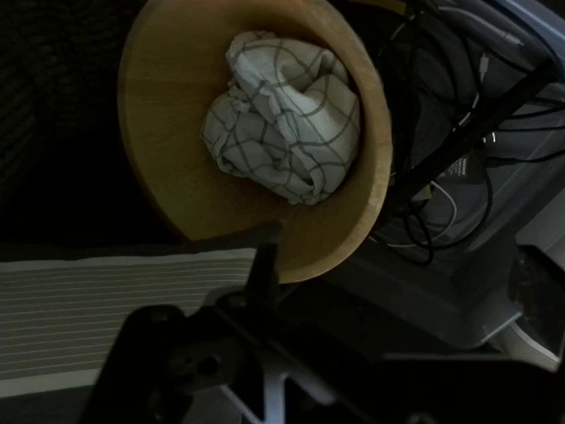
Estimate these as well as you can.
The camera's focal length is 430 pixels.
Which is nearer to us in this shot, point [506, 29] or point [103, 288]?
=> It looks like point [103, 288] is nearer.
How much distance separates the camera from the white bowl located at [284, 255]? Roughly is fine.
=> I don't see any white bowl in this image.
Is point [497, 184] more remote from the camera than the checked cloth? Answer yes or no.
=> Yes.
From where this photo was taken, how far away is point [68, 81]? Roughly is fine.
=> The camera is 459 mm from point [68, 81].
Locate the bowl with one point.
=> [167, 129]
